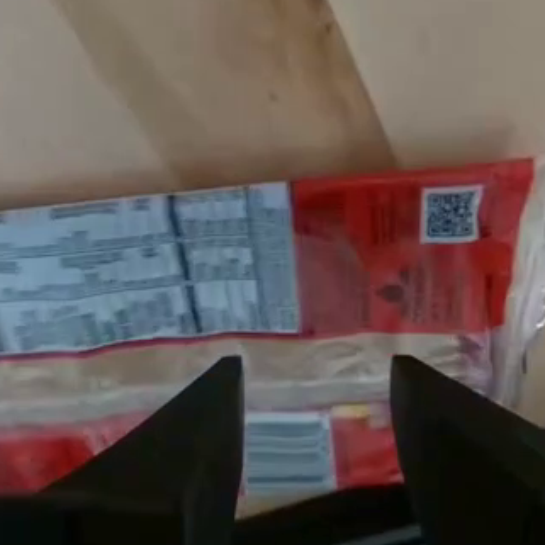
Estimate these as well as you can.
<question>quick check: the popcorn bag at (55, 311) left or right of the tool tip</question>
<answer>Left, that's it.</answer>
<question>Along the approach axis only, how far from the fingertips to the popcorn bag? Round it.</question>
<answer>Still 1 inch.</answer>
